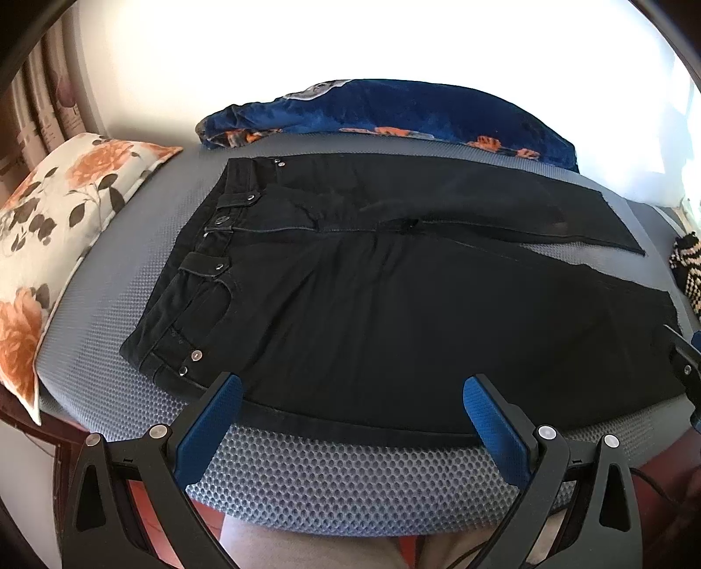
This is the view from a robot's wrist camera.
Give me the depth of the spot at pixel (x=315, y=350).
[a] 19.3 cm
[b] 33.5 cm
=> [a] 19.3 cm
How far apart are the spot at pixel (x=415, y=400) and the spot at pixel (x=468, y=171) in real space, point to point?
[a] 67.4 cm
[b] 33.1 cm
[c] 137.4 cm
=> [b] 33.1 cm
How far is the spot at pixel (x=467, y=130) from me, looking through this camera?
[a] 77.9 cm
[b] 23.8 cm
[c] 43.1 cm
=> [c] 43.1 cm
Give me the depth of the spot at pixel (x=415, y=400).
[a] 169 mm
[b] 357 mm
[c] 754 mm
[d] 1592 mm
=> [a] 169 mm
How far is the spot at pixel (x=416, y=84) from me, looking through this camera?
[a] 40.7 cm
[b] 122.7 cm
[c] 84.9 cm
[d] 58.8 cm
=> [a] 40.7 cm
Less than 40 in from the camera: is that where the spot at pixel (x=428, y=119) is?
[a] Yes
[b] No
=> [a] Yes
